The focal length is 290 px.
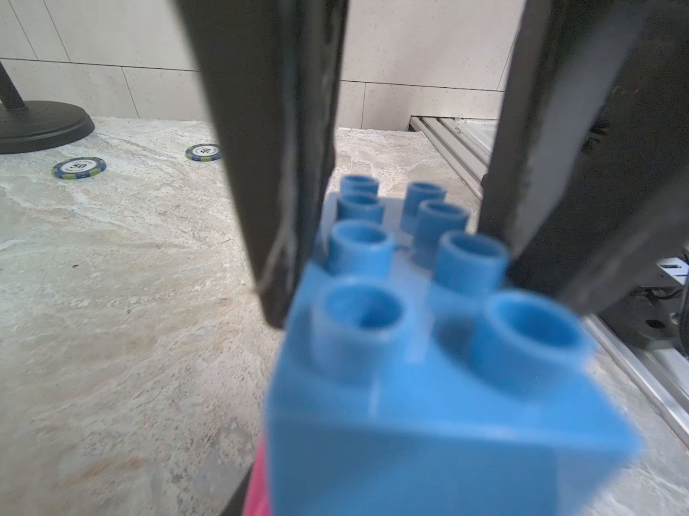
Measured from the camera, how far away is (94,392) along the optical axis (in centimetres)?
12.2

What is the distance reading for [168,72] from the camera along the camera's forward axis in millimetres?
448

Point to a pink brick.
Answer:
(258, 485)

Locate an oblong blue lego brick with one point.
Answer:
[421,402]

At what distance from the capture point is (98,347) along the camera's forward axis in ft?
0.452

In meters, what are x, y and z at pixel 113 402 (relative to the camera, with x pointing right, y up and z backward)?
(-0.096, -0.056, -0.120)

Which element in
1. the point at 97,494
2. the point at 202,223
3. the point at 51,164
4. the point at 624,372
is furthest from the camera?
the point at 51,164

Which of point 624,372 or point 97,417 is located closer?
point 97,417

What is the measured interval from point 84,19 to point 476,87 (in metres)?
0.558

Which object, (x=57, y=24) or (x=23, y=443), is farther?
(x=57, y=24)

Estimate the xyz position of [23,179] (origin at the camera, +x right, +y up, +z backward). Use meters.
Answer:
(-0.258, 0.059, -0.239)

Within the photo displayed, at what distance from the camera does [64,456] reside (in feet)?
0.343

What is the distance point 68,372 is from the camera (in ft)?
0.419

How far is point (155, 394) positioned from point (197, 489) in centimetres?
4.3

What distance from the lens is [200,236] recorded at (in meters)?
0.204

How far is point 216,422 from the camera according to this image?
11.6 centimetres

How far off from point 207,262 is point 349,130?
0.272 meters

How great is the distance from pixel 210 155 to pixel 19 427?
0.798ft

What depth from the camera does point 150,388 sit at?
0.125m
